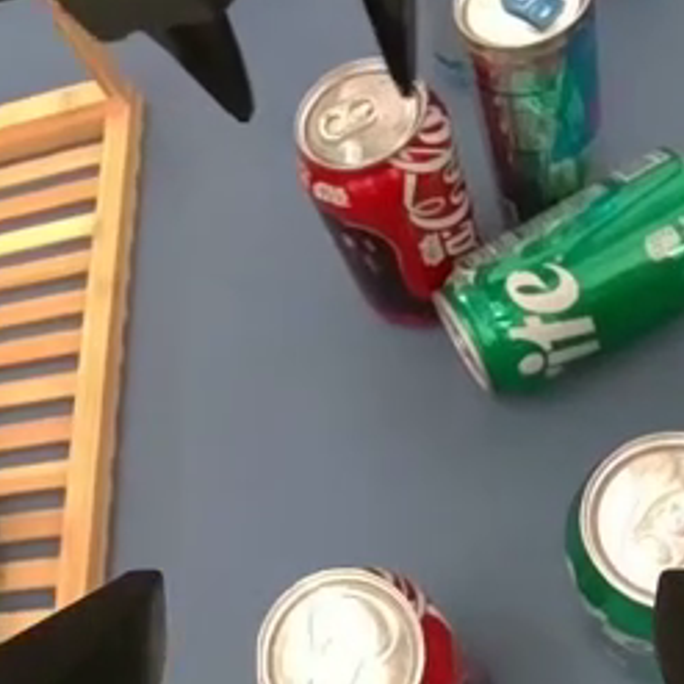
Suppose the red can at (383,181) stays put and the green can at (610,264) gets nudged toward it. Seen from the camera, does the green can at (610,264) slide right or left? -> Left
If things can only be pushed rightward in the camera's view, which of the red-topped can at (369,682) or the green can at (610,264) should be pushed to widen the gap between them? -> The green can
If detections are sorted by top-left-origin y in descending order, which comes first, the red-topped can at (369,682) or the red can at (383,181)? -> The red-topped can
